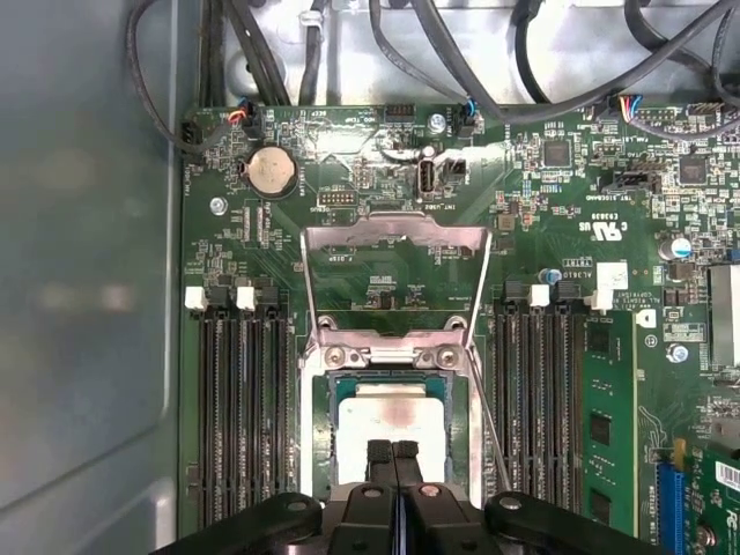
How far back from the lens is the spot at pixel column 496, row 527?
0.101 m
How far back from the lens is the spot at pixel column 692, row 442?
0.184 m
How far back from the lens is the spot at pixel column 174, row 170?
0.194 m
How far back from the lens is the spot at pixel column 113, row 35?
0.152 m
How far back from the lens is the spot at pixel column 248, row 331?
0.192 m
